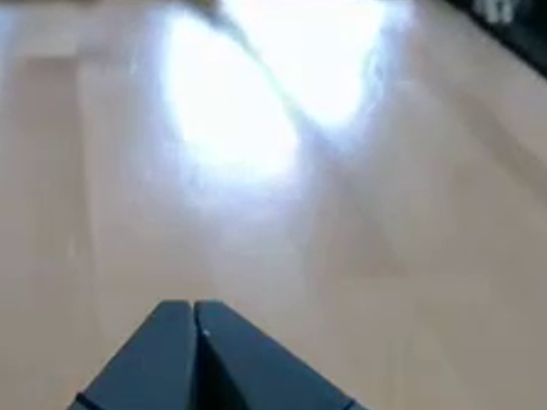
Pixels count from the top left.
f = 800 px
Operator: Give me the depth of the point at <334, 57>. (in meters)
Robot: 0.596m.
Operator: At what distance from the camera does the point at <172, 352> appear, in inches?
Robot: 3.4in.
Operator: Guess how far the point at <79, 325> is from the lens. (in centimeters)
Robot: 31.2cm.
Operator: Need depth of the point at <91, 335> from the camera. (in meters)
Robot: 0.308m.
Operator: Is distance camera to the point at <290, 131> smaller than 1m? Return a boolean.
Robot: True
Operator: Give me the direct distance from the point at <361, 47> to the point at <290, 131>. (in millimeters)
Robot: 164mm.
